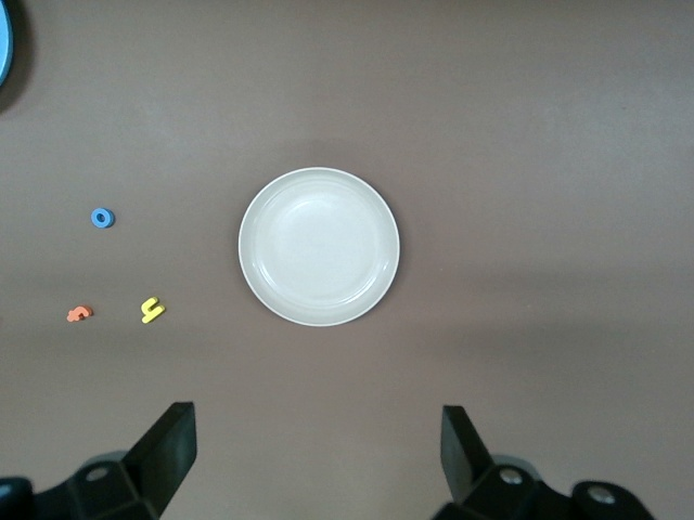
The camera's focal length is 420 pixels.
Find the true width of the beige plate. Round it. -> I'd estimate 0.20 m.
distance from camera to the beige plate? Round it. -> Looks like 0.54 m.
